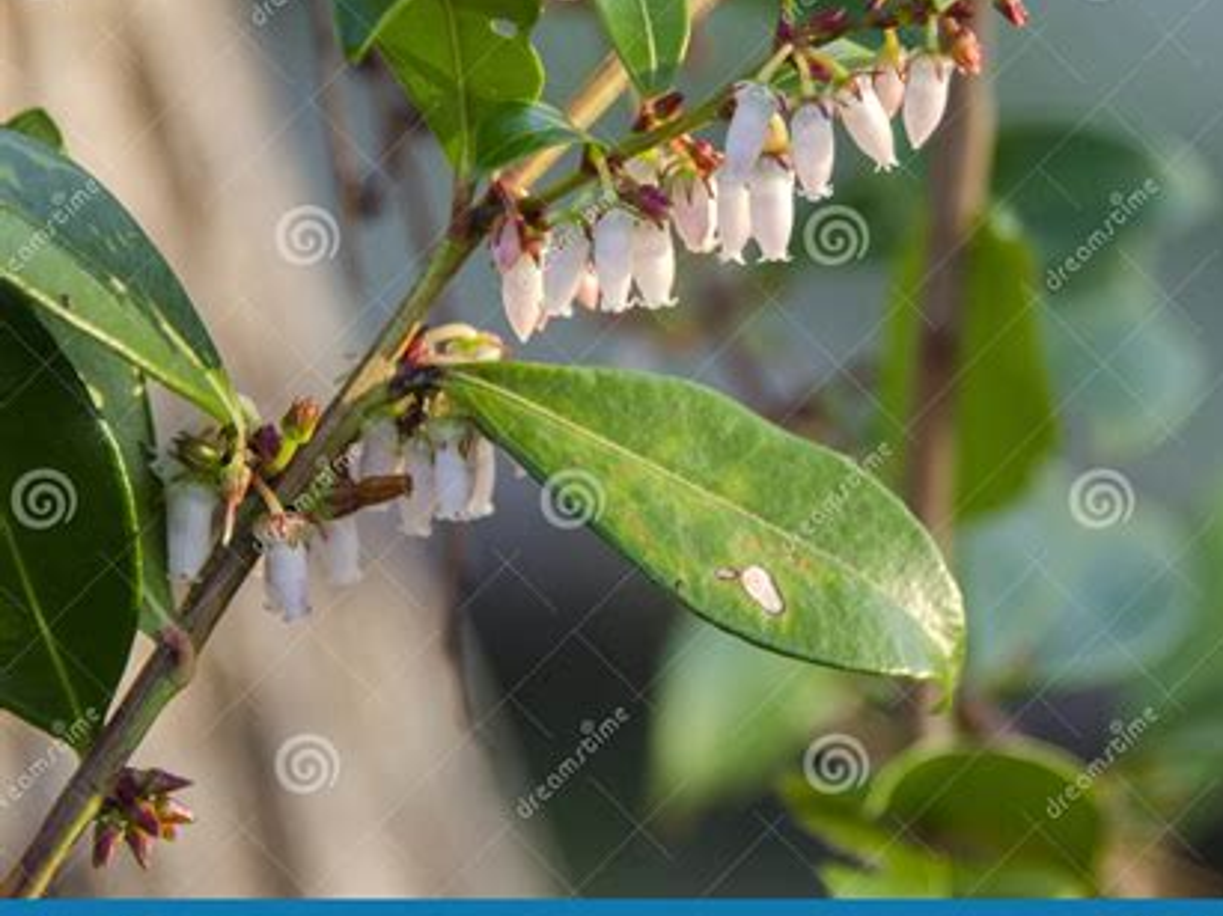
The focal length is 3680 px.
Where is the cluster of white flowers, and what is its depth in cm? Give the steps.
Location: (721, 197)
Opposite edges: (507, 310), (953, 66)
Span in pixels = sqrt((953 - 507)^2 + (310 - 66)^2) = 508 px
Actual span: about 3.9 cm
Distance = focal length * actual span / span in pixels = 3680 * 3.9 / 508 = 28.3 cm
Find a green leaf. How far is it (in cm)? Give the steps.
Location: (733, 513)
Opposite edges: (471, 370), (959, 643)
Span in pixels = sqrt((959 - 471)^2 + (643 - 370)^2) = 559 px
Actual span: about 4.2 cm
Distance = focal length * actual span / span in pixels = 3680 * 4.2 / 559 = 27.6 cm
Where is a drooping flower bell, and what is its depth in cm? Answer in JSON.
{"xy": [188, 527], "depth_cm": 27.6}
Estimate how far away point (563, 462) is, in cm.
27.4
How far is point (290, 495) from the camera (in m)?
0.266
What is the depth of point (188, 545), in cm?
27.6
